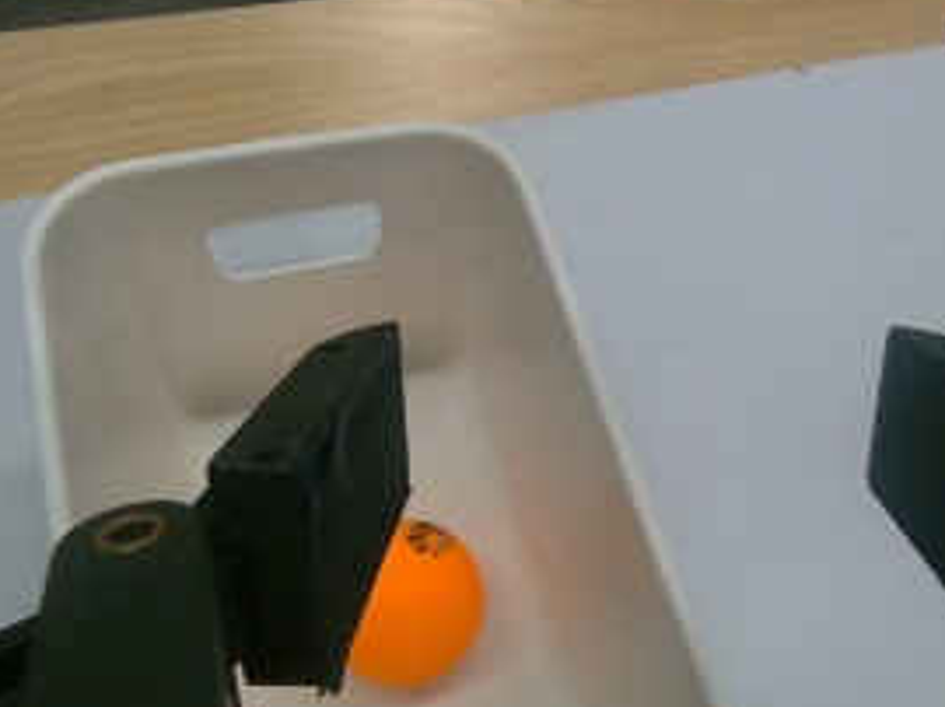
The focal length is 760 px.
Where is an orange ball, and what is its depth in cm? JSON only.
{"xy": [425, 603], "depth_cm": 19.7}
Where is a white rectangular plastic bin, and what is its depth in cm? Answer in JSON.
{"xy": [572, 705], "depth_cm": 21.1}
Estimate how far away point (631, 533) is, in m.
0.149
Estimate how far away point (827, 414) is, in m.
0.271
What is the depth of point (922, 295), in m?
0.302
